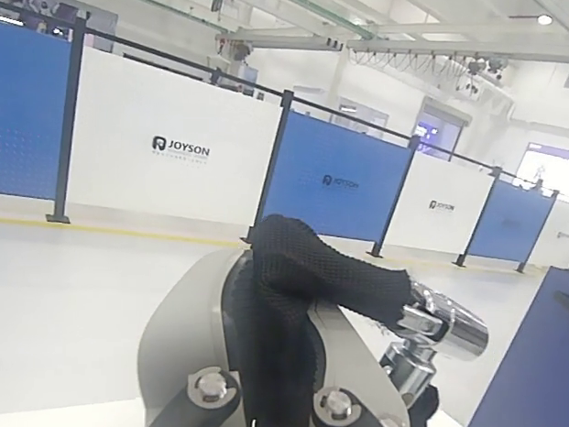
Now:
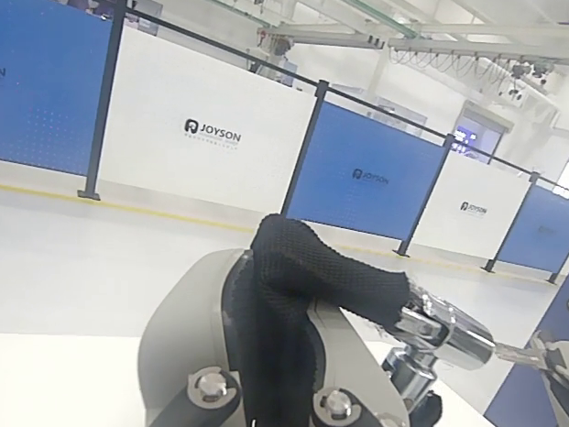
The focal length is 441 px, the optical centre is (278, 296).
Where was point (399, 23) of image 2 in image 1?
[356, 24]
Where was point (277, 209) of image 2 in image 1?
[252, 218]
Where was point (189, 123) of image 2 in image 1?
[156, 140]
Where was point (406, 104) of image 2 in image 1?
[367, 102]
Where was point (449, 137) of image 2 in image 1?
[413, 139]
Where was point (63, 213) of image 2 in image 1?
[33, 239]
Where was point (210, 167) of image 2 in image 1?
[180, 181]
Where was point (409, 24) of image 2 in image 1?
[365, 25]
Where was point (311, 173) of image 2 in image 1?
[282, 181]
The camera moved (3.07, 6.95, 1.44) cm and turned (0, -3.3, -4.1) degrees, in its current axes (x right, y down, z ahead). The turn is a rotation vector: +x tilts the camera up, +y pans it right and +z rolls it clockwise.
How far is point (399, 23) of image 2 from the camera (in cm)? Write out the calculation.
Match in image 1: (356, 24)
Lens distortion: too large to triangulate
Depth ~ 620.9 cm
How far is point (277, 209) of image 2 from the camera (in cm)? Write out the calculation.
Match in image 1: (252, 218)
Lens distortion: small
Corrected for the turn = (252, 218) rotated by (0, 3.3, 4.1) degrees = (283, 217)
Parallax in y = 217 - 209 = 8 px, too small to triangulate
Depth ~ 371.5 cm
